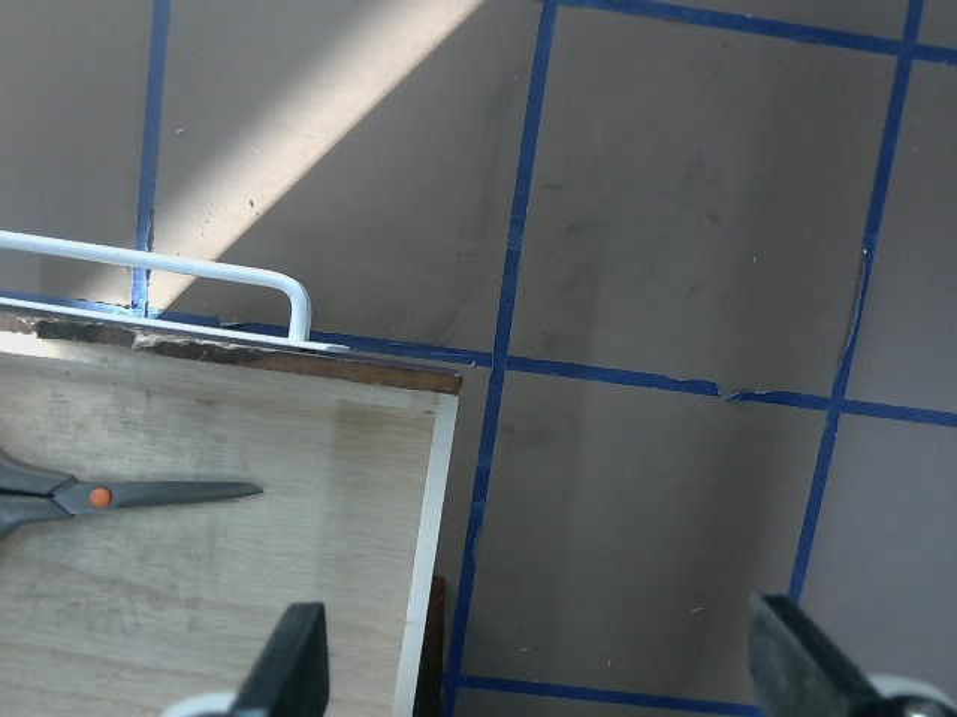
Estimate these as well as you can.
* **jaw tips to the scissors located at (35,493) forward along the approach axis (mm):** 181
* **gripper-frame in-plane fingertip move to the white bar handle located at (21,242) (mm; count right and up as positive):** [-224, 95]
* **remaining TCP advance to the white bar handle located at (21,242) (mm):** 164
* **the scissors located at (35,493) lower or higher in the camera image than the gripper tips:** higher
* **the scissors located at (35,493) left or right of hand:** left
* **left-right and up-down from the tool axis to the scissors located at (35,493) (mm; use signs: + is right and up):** [-237, -28]
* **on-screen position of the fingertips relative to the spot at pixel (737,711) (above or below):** above
